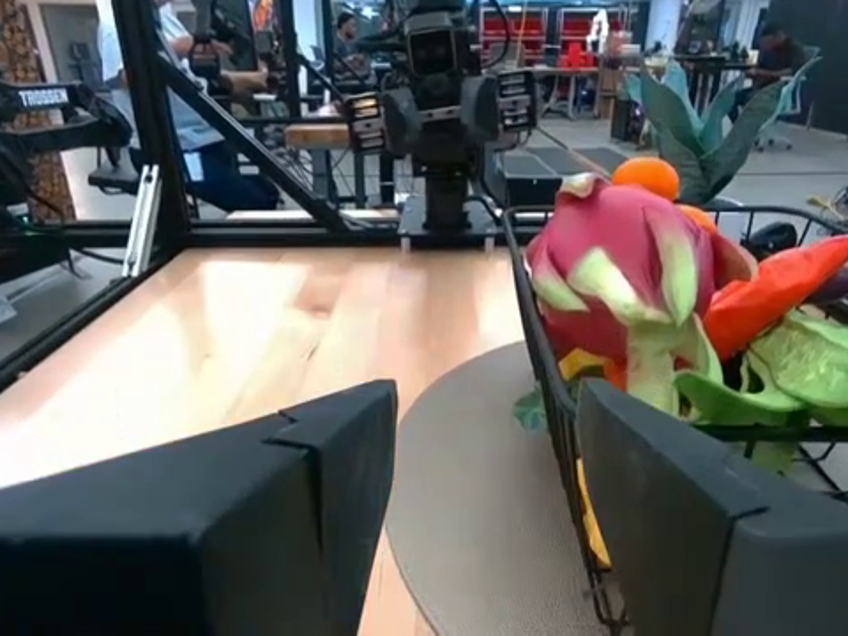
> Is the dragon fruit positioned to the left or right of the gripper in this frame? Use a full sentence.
To reach the dragon fruit, the hand has to go right.
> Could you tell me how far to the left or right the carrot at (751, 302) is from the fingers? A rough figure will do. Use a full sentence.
To be in line with the carrot at (751, 302), the fingertips should slide 6 inches right.
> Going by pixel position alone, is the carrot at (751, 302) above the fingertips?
Yes.
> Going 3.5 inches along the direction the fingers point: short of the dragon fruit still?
Yes.
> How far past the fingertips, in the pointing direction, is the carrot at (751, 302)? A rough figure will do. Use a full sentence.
The forward offset of the carrot at (751, 302) from the gripper's fingertips along the gripper's axis is 7 inches.
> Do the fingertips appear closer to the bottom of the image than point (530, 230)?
Yes.
